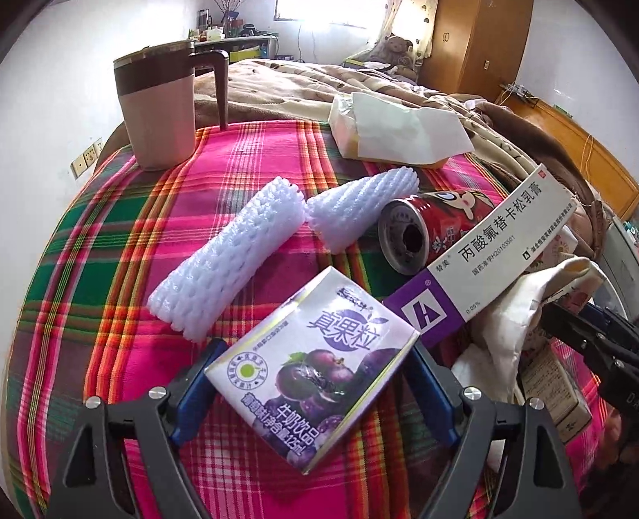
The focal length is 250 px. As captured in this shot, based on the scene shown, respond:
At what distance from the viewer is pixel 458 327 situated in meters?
0.11

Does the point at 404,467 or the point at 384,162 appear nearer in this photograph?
the point at 404,467

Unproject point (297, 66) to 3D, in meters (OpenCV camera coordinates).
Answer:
(-0.102, -0.966, 0.985)

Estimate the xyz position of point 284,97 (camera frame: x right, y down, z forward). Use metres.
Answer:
(-0.084, -0.407, 0.535)

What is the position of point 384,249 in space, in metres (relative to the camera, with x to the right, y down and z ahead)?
(0.045, -0.007, 0.168)

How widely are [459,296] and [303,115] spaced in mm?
495

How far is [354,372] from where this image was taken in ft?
0.27

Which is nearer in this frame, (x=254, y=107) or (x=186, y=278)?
(x=186, y=278)

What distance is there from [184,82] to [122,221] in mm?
141

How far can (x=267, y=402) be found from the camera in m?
0.07

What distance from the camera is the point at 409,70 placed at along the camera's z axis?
1788 mm

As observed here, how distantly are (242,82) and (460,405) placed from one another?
2.697 feet

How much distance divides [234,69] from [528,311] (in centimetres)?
111.2

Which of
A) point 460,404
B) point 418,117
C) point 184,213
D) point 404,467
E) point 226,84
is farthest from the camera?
point 418,117

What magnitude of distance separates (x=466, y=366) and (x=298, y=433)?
0.10 m

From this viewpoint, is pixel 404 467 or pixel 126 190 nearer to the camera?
pixel 404 467

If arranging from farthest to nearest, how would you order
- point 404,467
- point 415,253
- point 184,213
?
point 184,213
point 415,253
point 404,467

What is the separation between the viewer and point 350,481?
8.1 cm

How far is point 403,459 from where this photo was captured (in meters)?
0.09

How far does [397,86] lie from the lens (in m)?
0.78

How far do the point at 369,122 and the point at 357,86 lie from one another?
85.0 cm

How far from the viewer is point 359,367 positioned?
82 mm

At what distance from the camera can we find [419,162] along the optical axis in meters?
0.23
